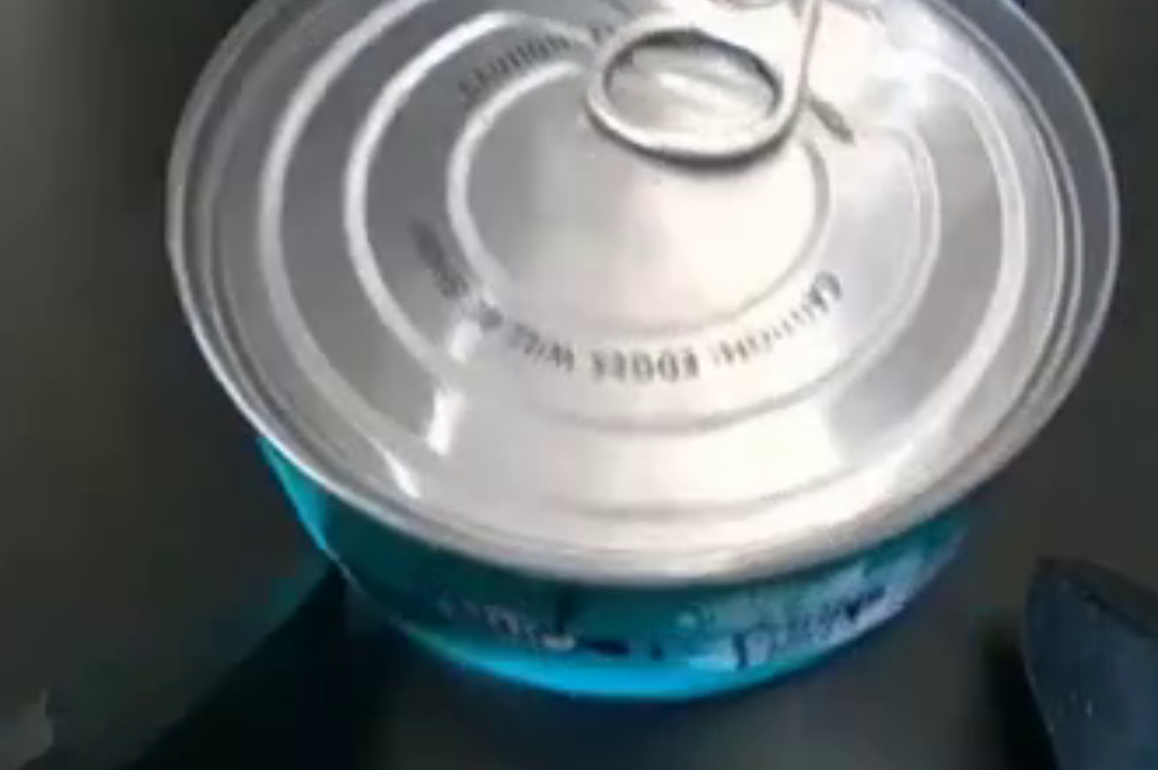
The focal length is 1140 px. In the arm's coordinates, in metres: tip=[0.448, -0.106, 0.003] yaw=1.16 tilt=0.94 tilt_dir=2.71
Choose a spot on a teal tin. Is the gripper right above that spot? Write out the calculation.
Teal tin: at (648, 292)
Going straight down, the gripper lands at: (692, 604)
Error right in the image ≈ -0.006 m
Error up in the image ≈ 0.012 m
Image right, in the arm's axes = (cos(yaw), sin(yaw)) = (cos(1.16), sin(1.16)) = (0.399, 0.917)
Image up, in the arm's axes = (-sin(yaw), cos(yaw)) = (-0.917, 0.399)
Move = error right × image right + error up × image up = -0.006 × (0.399, 0.917) + 0.012 × (-0.917, 0.399) = (-0.013, -0.001) m
Target = tip + move = (0.448, -0.106) + (-0.013, -0.001) = (0.435, -0.107) m
Length of the move = √((-0.013)² + (-0.001)²) = 0.013 m
Lined up (within 0.02 m)? 0.013 < 0.02, so yes
